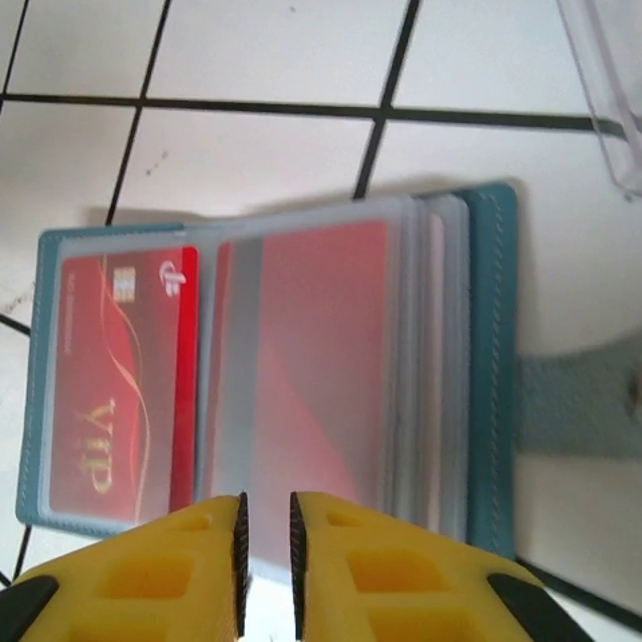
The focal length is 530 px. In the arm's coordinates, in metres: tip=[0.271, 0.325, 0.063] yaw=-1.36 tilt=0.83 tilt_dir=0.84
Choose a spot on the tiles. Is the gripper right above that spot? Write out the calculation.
Tiles: at (272, 54)
Going straight down, the gripper lands at: (354, 495)
Offset right in the picture ≈ -0.026 m
Offset up in the picture ≈ 0.133 m
Picture right, in the arm's axes = (cos(yaw), sin(yaw)) = (cos(-1.36), sin(-1.36)) = (0.209, -0.978)
Picture up, in the arm's axes = (-sin(yaw), cos(yaw)) = (0.978, 0.209)
Move = offset right × picture right + offset up × picture up = -0.026 × (0.209, -0.978) + 0.133 × (0.978, 0.209) = (0.125, 0.053) m
Goal = tip + move = (0.271, 0.325) + (0.125, 0.053) = (0.396, 0.378) m
Distance to move = √(0.125² + 0.053²) = 0.136 m
Lined up (within 0.02 m)? 0.136 ≥ 0.02, so no
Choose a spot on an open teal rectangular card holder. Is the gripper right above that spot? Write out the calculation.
Open teal rectangular card holder: at (292, 348)
Going straight down, the gripper lands at: (354, 495)
Offset right in the picture ≈ -0.014 m
Offset up in the picture ≈ 0.036 m
Picture right, in the arm's axes = (cos(yaw), sin(yaw)) = (cos(-1.36), sin(-1.36)) = (0.209, -0.978)
Picture up, in the arm's axes = (-sin(yaw), cos(yaw)) = (0.978, 0.209)
Move = offset right × picture right + offset up × picture up = -0.014 × (0.209, -0.978) + 0.036 × (0.978, 0.209) = (0.032, 0.021) m
Goal = tip + move = (0.271, 0.325) + (0.032, 0.021) = (0.303, 0.346) m
Distance to move = √(0.032² + 0.021²) = 0.038 m
Lined up (within 0.02 m)? 0.038 ≥ 0.02, so no
